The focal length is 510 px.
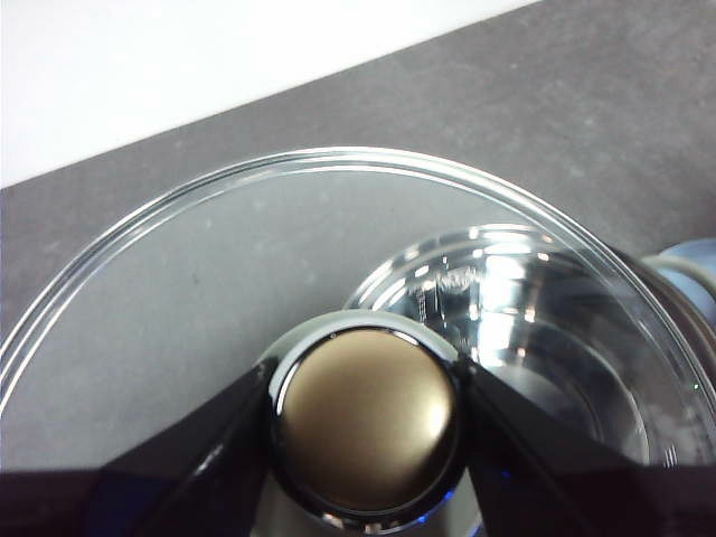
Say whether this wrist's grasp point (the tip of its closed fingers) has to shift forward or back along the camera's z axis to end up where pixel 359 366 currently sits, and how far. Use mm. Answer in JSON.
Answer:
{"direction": "back", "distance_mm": 26}

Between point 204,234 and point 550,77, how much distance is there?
1.641 ft

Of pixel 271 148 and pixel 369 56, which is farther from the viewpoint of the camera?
pixel 369 56

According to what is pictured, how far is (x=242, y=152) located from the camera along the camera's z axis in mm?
688

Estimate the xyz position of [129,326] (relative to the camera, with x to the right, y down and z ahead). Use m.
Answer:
(-0.246, 0.059, 0.529)

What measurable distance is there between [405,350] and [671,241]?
0.499 m

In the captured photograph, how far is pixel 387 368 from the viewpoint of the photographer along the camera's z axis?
4.19 inches

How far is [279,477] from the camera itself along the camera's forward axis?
0.341ft

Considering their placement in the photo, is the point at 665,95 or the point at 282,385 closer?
the point at 282,385

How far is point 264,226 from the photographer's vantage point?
58.7 centimetres

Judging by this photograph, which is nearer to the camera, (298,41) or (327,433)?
(327,433)

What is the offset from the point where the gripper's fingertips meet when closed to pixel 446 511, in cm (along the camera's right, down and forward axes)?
(2.6, 5.2, 3.4)

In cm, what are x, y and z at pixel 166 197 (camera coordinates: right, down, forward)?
(-6.9, -2.5, 17.6)

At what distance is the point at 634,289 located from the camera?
16.7 cm

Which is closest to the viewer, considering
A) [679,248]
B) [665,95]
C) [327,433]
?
[327,433]

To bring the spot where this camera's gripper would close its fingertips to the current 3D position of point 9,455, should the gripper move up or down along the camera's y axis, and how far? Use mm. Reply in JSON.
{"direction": "down", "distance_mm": 145}

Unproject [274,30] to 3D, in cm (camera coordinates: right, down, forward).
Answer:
(-12.1, -31.6, 67.5)

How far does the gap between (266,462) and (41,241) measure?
2.151 ft

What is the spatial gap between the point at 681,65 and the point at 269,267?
596 millimetres

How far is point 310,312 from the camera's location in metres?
0.514

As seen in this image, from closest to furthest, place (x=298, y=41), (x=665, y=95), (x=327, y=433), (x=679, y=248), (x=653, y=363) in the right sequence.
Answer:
(x=327, y=433), (x=653, y=363), (x=679, y=248), (x=665, y=95), (x=298, y=41)

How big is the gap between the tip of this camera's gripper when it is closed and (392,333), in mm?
26

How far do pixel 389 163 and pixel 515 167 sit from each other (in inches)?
17.68

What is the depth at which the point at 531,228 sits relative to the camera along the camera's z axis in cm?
18.2

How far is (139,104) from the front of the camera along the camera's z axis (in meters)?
0.674

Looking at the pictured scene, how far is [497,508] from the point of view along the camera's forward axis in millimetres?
98

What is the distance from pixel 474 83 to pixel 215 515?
712 millimetres
